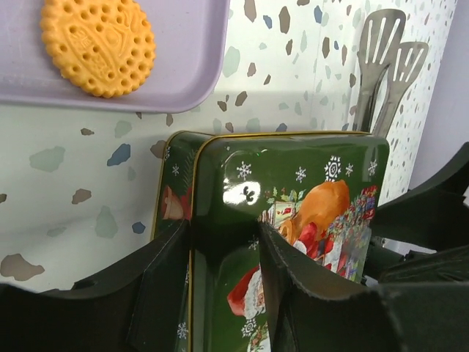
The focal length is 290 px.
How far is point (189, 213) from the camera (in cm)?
14.5
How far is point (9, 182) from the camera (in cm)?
12.5
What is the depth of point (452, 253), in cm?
18.0
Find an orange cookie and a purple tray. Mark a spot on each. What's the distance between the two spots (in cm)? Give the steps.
Orange cookie: pixel (100, 40), depth ≈ 12.3 cm
Purple tray: pixel (189, 27), depth ≈ 16.3 cm
Difference across the image ≈ 4.2 cm
Depth difference = 16.3 − 12.3 = 4.0 cm
Total distance = √(difference across the image² + depth difference²) = √(4.2² + 4.0²) = 5.8 cm
